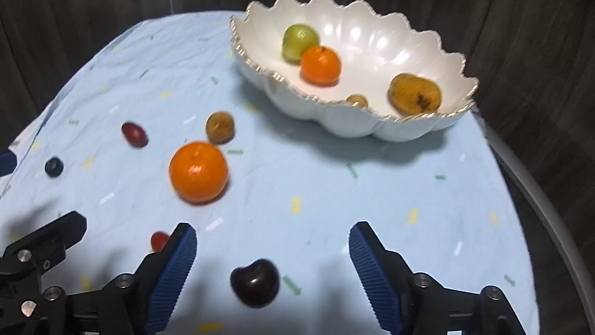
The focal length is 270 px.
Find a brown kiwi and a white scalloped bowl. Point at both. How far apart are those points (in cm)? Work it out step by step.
Brown kiwi: pixel (219, 127), depth ~ 22.9 cm
White scalloped bowl: pixel (356, 119), depth ~ 18.7 cm
Gap in the image plane ~ 10.6 cm
Depth gap = 22.9 - 18.7 = 4.2 cm
Distance = sqrt(gap in the image plane**2 + depth gap**2) = sqrt(10.6**2 + 4.2**2) = 11.4 cm
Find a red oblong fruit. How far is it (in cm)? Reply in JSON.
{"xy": [134, 134], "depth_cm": 22.5}
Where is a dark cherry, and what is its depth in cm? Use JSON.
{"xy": [255, 282], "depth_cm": 14.1}
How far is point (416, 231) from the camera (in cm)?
18.5
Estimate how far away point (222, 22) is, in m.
0.43
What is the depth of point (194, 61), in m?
0.33
